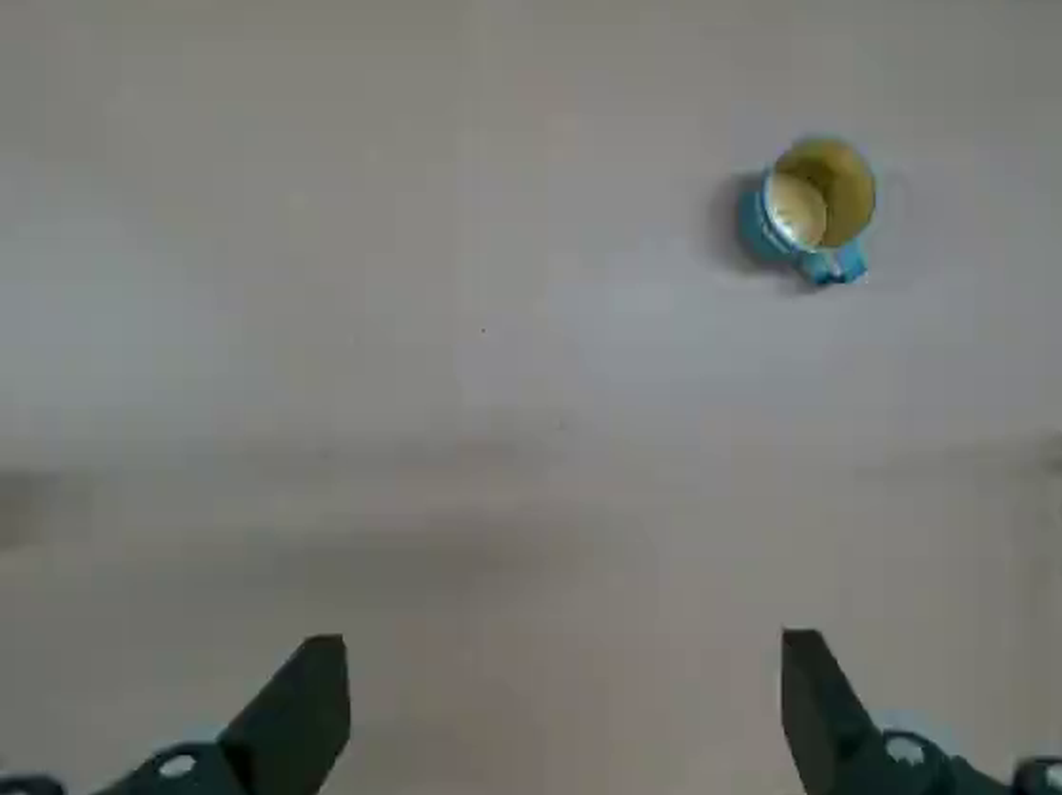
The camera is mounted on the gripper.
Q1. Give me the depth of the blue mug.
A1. Approximately 58.4 cm.

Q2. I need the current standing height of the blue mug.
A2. Approximately 8.8 cm.

